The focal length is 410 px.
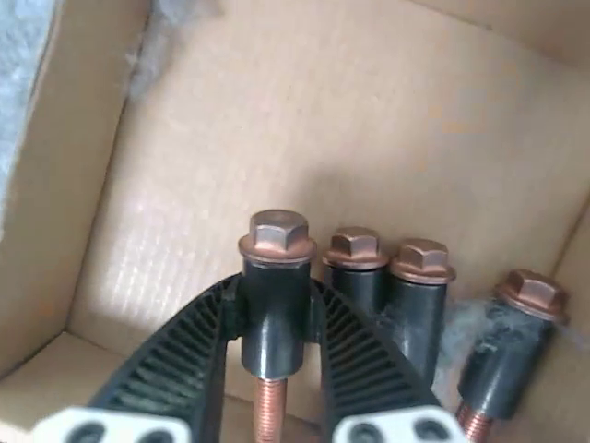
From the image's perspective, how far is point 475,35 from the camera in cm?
13.5

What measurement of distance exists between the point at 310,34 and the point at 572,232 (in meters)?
0.109

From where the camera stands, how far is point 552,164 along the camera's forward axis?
5.42 inches

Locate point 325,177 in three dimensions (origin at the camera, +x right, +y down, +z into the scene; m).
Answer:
(0.007, -0.015, 0.140)

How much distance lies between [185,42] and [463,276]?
12.2 centimetres

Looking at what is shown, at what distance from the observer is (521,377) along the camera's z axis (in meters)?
0.130

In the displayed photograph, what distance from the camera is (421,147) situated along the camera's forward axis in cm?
13.8

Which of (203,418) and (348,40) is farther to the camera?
(348,40)

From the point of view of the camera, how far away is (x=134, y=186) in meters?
0.146

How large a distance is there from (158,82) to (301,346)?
0.099 metres

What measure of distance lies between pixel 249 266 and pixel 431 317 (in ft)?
0.193

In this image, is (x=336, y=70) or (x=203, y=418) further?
(x=336, y=70)

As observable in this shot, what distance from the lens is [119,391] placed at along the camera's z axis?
82mm

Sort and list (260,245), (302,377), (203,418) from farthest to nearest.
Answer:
(302,377) > (260,245) > (203,418)

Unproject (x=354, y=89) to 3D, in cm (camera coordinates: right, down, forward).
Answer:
(1.7, -4.4, 13.8)

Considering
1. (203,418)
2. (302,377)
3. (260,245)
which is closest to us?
(203,418)

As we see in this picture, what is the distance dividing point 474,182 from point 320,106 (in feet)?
0.188

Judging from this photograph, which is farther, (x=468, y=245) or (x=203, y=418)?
(x=468, y=245)

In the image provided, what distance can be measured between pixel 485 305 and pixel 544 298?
0.67 inches

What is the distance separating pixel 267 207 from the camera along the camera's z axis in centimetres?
14.3

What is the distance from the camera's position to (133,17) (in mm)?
129

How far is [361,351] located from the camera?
0.315ft

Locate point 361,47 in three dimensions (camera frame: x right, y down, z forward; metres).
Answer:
(0.019, -0.057, 0.137)
